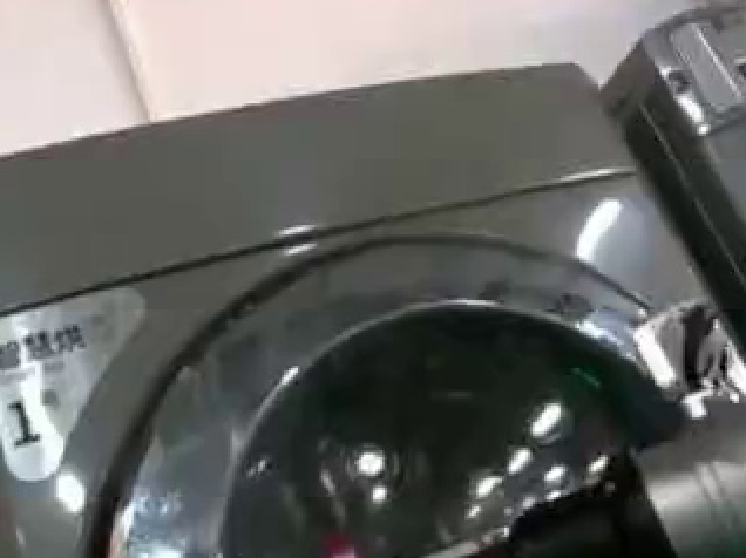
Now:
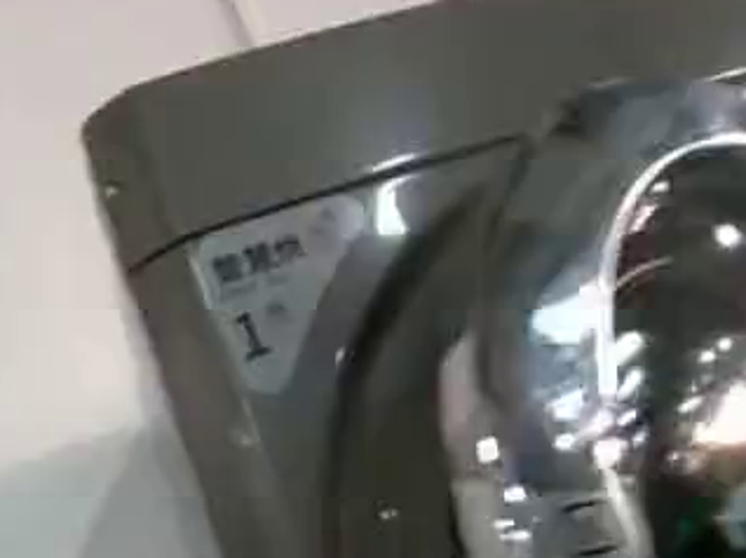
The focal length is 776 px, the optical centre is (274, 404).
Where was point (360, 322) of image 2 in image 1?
[133, 415]
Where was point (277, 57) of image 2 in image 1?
[83, 154]
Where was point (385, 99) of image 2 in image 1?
[185, 199]
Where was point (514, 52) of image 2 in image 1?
[318, 160]
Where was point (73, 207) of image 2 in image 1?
out of view
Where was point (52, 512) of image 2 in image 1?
out of view
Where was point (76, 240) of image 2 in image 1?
out of view
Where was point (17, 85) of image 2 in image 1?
out of view
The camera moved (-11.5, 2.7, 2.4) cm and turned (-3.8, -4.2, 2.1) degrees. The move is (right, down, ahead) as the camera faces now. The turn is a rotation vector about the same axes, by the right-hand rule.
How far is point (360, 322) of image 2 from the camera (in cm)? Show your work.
Same point in image 1: (133, 415)
Lens distortion: small
With the camera's turn undone = (133, 415) rotated by (3.8, 4.2, -2.1) degrees = (191, 368)
Disparity in x = 191 - 360 = -169 px
Pixels from centre = 191 - 274 = -83 px
Depth = (focal length * move right - pixels from centre * move ahead) / disparity = (776 * (-11.5) - (-83) * 2.4) / (-169) = (-8924 - (-199.2)) / (-169) = -8724.8 / (-169) = 51.6 cm
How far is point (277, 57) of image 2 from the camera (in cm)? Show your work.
Same point in image 1: (83, 154)
Lens distortion: small
With the camera's turn undone = (83, 154) rotated by (3.8, 4.2, -2.1) degrees = (129, 107)
Disparity in x = 129 - 277 = -148 px
Pixels from centre = 129 - 274 = -145 px
Depth = (focal length * move right - pixels from centre * move ahead) / disparity = (776 * (-11.5) - (-145) * 2.4) / (-148) = (-8924 - (-348)) / (-148) = -8576 / (-148) = 57.9 cm
